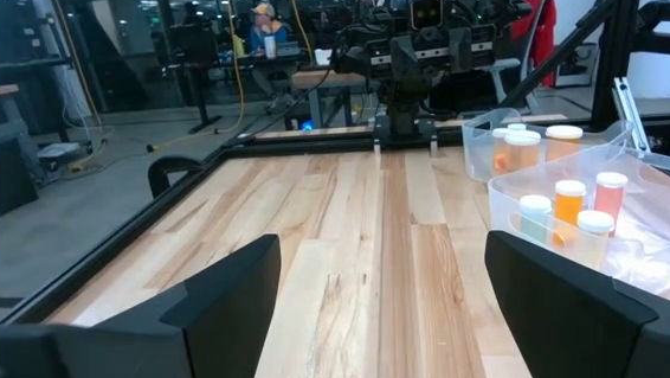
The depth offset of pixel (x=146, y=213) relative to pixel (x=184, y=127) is -3237 mm.
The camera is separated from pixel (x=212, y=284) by 74 mm.
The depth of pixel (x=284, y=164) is 717 mm.
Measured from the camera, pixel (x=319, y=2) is 3590 mm away.
